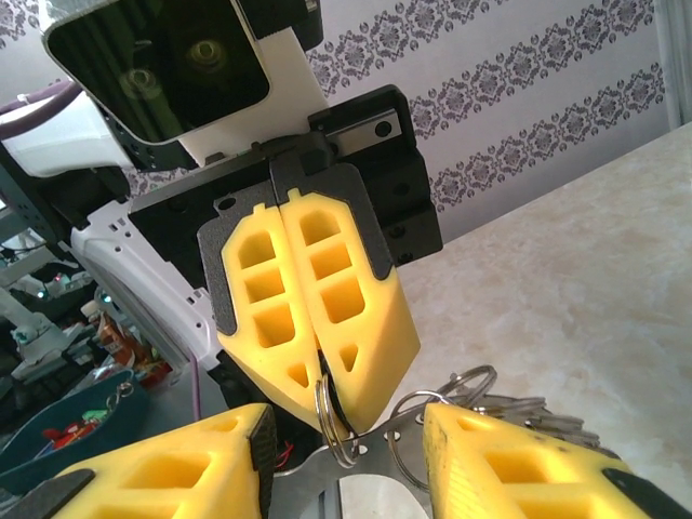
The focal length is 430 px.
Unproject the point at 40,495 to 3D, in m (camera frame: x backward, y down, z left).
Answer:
(-0.059, 0.033, 0.043)

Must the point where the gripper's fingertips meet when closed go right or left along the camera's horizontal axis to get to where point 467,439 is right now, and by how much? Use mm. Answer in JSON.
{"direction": "right", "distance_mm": 20}

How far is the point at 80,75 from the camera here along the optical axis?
101mm

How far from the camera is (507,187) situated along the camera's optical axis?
0.768 m

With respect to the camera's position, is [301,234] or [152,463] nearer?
[152,463]

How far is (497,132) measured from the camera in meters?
0.726

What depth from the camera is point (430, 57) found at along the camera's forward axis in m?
0.666

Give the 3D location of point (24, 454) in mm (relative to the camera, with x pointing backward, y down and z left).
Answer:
(-728, 330, 557)

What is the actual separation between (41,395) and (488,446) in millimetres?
1498

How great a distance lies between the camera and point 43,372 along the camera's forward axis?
1182 millimetres

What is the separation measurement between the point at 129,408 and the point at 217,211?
65.9 centimetres

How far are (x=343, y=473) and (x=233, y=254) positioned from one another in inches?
2.58

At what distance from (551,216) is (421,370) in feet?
1.110

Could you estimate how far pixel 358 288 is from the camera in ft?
0.373

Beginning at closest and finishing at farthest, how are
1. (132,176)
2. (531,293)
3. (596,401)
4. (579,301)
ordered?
(596,401), (579,301), (531,293), (132,176)

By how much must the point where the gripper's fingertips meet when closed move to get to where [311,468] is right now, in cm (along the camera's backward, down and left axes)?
(-1.5, 1.7, 0.9)

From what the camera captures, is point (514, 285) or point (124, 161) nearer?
point (124, 161)

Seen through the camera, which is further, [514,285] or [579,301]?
[514,285]

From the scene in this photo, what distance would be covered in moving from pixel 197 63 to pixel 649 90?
2.844 feet

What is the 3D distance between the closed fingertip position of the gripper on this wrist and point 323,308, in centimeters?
3.0

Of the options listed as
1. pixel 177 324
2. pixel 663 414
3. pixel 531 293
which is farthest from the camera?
pixel 531 293

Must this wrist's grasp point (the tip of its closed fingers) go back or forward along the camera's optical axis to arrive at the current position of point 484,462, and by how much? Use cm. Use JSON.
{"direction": "back", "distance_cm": 2.7}

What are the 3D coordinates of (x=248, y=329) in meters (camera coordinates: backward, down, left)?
(-0.112, 0.017, 0.026)

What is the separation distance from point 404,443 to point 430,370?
1.369ft

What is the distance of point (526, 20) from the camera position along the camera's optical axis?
658 mm

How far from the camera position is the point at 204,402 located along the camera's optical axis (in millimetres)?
672

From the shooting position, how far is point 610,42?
2.244 feet
